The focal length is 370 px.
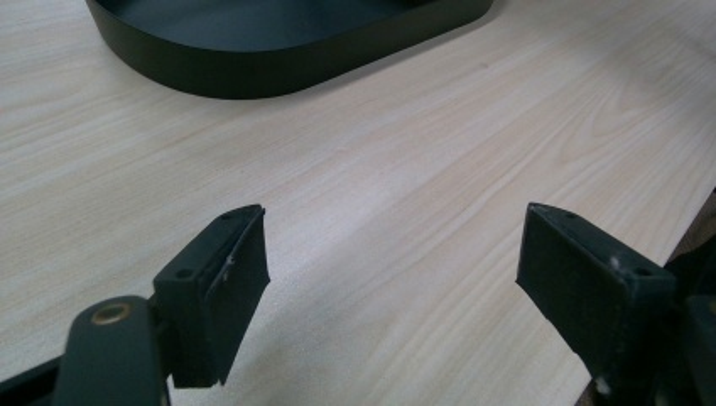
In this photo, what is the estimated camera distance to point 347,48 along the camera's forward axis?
197 mm

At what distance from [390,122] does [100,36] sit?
159 millimetres

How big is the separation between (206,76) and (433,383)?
0.166m

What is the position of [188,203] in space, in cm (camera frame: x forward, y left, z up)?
(15.5, 7.2, 0.0)

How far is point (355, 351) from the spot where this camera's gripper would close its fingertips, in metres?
0.055

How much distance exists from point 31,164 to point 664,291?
0.210m

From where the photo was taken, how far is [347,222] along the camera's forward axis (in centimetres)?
16.5

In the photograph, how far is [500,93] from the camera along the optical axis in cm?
23.1

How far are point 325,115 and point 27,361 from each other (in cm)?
15.2

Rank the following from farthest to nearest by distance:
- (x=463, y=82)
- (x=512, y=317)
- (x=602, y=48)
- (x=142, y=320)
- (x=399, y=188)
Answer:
(x=602, y=48) → (x=463, y=82) → (x=399, y=188) → (x=512, y=317) → (x=142, y=320)

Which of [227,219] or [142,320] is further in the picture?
[227,219]

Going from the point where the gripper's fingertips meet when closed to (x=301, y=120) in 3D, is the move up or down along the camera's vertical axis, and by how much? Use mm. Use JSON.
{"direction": "up", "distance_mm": 50}

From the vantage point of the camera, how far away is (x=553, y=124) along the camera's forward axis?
22.5 centimetres

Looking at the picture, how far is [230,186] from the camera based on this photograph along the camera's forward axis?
0.163m

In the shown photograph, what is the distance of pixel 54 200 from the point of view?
145 millimetres

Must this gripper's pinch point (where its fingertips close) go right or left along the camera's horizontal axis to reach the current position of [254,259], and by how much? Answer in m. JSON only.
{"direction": "left", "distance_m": 0.035}

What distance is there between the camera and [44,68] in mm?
174

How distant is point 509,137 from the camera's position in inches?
8.35

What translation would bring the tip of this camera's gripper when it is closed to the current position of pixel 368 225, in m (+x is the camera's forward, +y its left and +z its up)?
(0.052, 0.005, -0.003)

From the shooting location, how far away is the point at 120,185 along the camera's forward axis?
0.503 ft

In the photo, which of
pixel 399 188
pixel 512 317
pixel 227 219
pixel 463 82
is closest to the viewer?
pixel 227 219

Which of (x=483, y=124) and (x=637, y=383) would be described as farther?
(x=483, y=124)

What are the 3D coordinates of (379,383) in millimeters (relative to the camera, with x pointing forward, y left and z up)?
(134, -8, -66)

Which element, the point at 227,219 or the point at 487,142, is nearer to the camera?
the point at 227,219

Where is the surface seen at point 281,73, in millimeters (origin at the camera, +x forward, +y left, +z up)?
(182, 38, 64)

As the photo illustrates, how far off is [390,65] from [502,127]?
7.7cm

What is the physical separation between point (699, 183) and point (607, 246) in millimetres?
220
